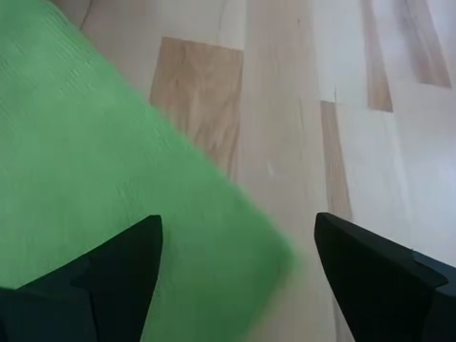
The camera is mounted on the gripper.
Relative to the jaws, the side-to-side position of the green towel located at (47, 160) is 7 cm to the left.
